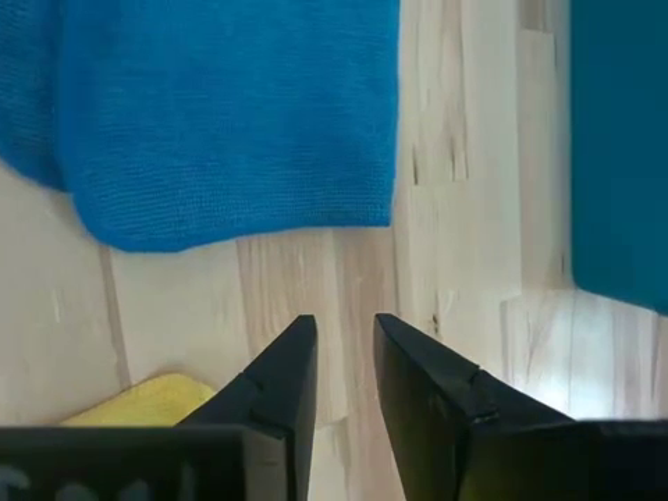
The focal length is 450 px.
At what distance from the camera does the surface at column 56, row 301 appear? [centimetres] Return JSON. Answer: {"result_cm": 13.4}
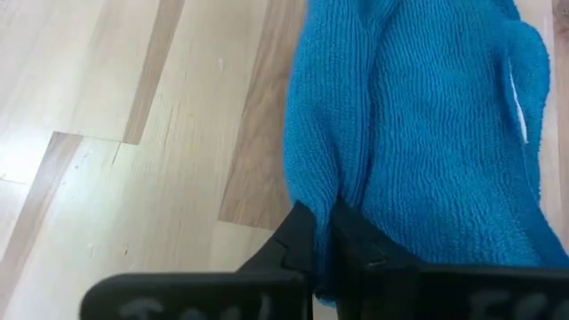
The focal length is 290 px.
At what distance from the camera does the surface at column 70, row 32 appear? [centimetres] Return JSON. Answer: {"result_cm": 13.5}
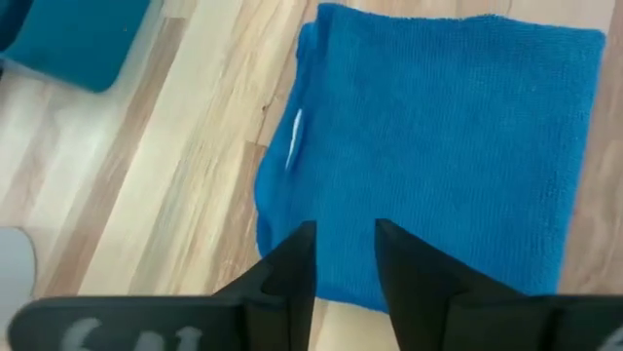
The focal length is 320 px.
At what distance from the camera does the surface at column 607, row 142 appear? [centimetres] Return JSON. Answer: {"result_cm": 13.9}
